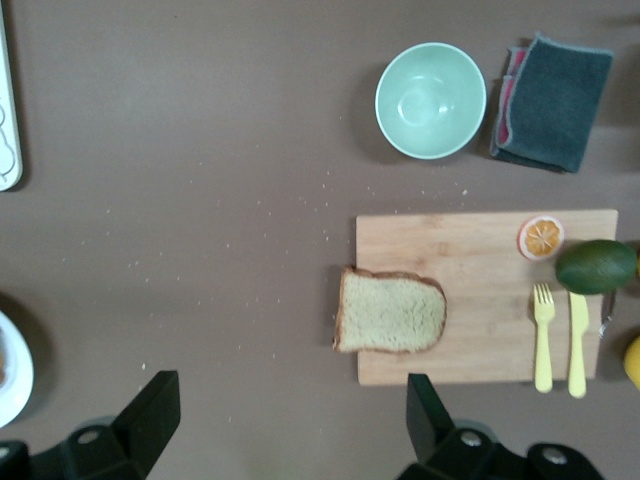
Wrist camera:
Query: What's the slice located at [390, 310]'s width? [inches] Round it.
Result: 5 inches
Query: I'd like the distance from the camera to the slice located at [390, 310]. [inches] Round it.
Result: 20 inches
